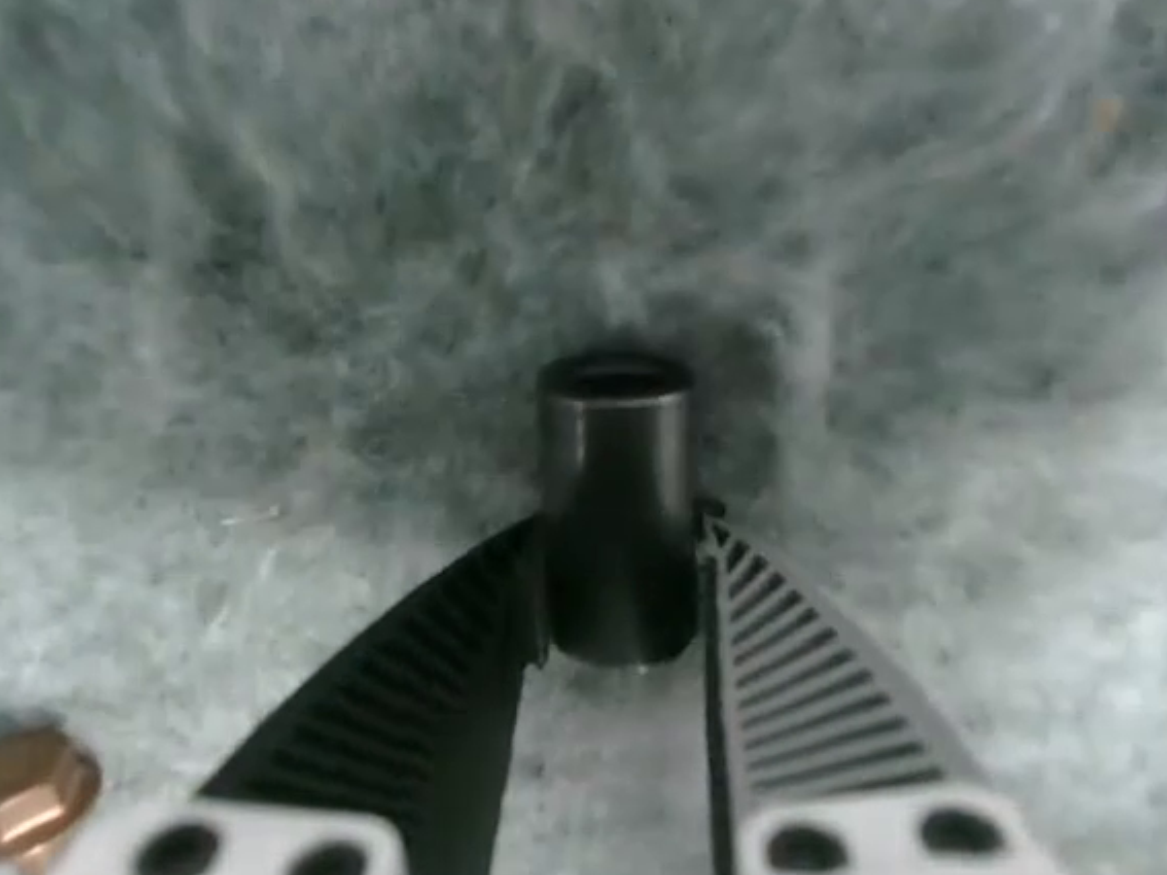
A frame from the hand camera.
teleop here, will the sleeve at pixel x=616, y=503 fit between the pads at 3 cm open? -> yep
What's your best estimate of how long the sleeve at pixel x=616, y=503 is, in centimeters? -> It measures roughly 3.9 cm.
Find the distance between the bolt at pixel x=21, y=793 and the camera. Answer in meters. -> 0.135 m.
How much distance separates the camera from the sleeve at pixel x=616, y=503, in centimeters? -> It's about 10.5 cm away.
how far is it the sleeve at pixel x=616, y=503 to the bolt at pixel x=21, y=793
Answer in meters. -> The distance is about 0.102 m.
